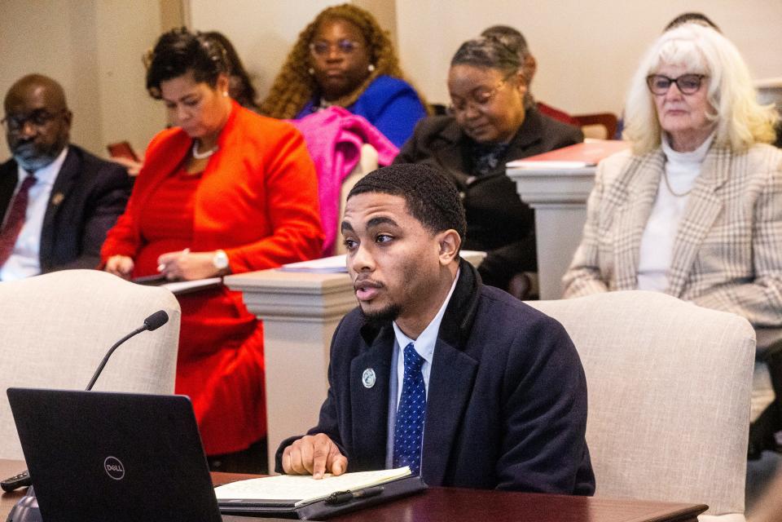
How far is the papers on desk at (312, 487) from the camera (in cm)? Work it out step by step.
Edge pixels: (213, 488), (410, 475)
Actual size across the line of sight ≈ 26.1 cm
Size in pixels = √((410 - 213)² + (488 - 475)²) = 197 px
Focal length ≈ 2310 px
Distance from the camera = focal length × actual size / size in pixels = 2310 × 26.1 / 197 = 306.0 cm
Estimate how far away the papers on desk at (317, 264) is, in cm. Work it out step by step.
Edge pixels: (280, 268), (346, 265)
Actual size across the line of sight ≈ 17.3 cm
Size in pixels = √((346 - 280)² + (268 - 265)²) = 66 px
Distance from the camera = focal length × actual size / size in pixels = 2310 × 17.3 / 66 = 605.5 cm
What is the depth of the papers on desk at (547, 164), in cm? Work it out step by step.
Edge pixels: (506, 166), (588, 164)
Actual size across the line of sight ≈ 23.1 cm
Size in pixels = √((588 - 506)² + (166 - 164)²) = 82 px
Distance from the camera = focal length × actual size / size in pixels = 2310 × 23.1 / 82 = 650.7 cm
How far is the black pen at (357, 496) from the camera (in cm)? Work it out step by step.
Edge pixels: (324, 500), (383, 490)
Actual size across the line of sight ≈ 7.6 cm
Size in pixels = √((383 - 324)² + (500 - 490)²) = 60 px
Distance from the camera = focal length × actual size / size in pixels = 2310 × 7.6 / 60 = 292.6 cm
